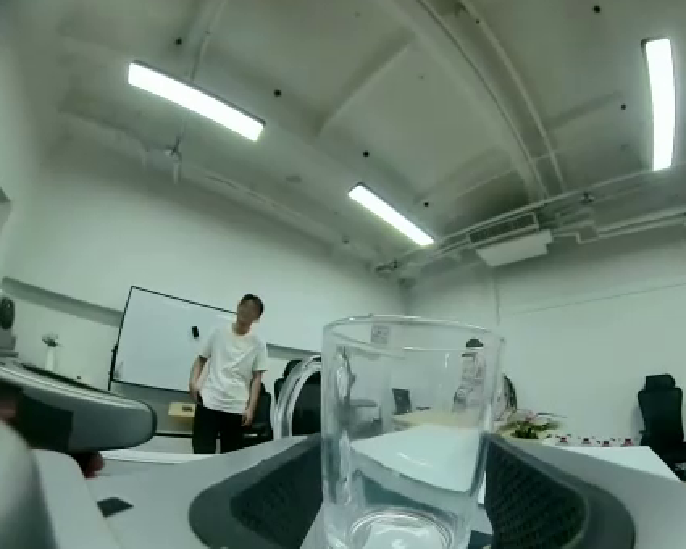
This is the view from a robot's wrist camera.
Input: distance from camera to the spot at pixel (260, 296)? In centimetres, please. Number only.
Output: 314.3
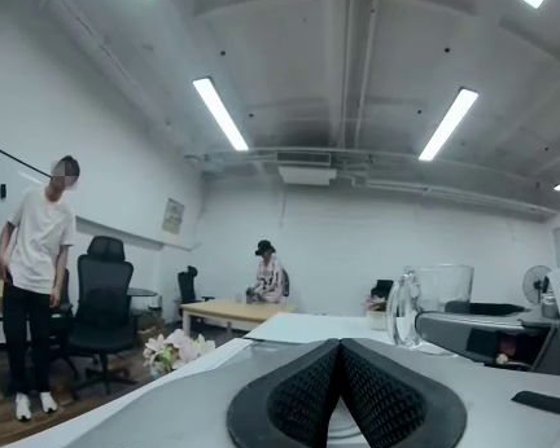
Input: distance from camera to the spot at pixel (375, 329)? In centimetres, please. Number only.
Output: 37.8
